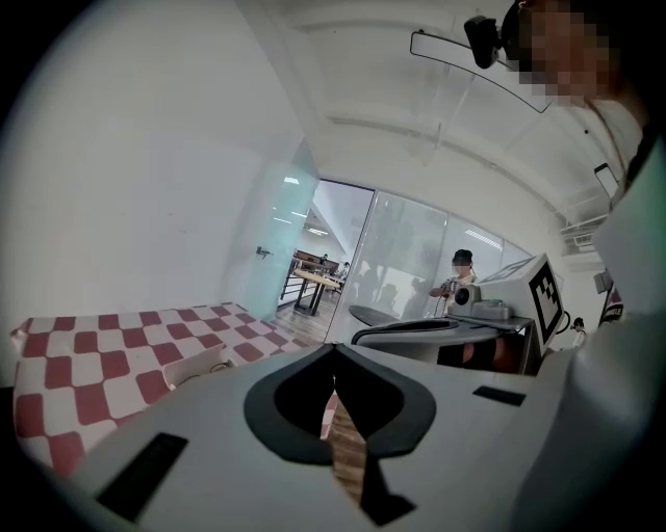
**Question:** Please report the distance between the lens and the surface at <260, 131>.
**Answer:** around 102.2 centimetres

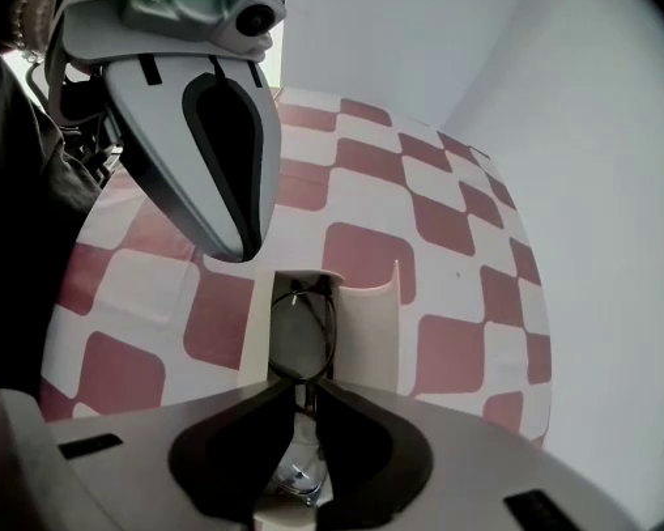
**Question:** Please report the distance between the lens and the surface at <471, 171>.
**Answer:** around 29.0 centimetres

